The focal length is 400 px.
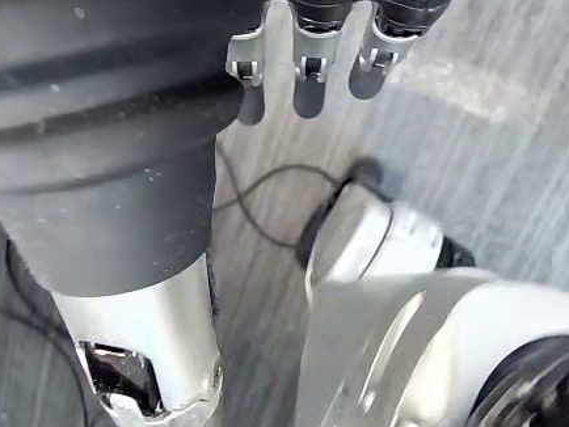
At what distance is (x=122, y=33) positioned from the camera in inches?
1.62

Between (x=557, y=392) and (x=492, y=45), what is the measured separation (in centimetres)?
54.6

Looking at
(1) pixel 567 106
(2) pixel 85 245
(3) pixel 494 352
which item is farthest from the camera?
(1) pixel 567 106

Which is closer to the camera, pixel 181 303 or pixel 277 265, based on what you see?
pixel 181 303

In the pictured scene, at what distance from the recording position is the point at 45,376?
828mm

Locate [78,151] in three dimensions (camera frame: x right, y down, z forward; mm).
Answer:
(-23, -7, 44)

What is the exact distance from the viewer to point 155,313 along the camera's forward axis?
6.3 centimetres

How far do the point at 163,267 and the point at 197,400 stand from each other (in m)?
0.030

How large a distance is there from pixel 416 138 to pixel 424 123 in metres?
0.023

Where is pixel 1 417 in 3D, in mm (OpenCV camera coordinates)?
(-638, 460, 879)

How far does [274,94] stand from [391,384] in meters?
0.514

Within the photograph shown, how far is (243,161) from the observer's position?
25.43 inches

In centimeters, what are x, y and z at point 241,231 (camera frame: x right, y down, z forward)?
(-7.4, 3.0, 67.2)

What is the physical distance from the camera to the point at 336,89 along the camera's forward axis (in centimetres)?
59.5

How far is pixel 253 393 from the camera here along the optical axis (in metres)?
0.736

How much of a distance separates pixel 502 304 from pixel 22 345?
3.118 feet

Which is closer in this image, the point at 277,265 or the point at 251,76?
the point at 251,76

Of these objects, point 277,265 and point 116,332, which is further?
point 277,265

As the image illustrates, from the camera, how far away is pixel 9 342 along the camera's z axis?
83.1 cm

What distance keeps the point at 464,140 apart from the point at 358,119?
15.3cm

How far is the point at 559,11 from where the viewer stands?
1.714 feet

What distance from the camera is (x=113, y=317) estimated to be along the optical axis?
0.203ft

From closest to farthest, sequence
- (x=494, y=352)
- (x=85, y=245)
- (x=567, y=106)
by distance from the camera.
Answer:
(x=85, y=245) → (x=494, y=352) → (x=567, y=106)
